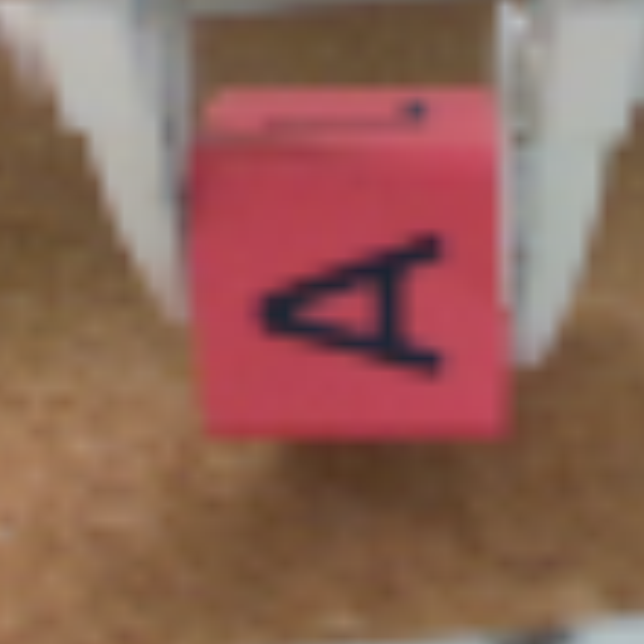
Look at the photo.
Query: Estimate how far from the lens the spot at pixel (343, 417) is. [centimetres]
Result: 19.0 cm
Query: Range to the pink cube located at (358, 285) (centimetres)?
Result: 18.3 cm
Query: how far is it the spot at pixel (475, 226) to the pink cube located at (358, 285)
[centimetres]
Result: 1.6 cm
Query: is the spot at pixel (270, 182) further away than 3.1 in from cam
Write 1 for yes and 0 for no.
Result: 1
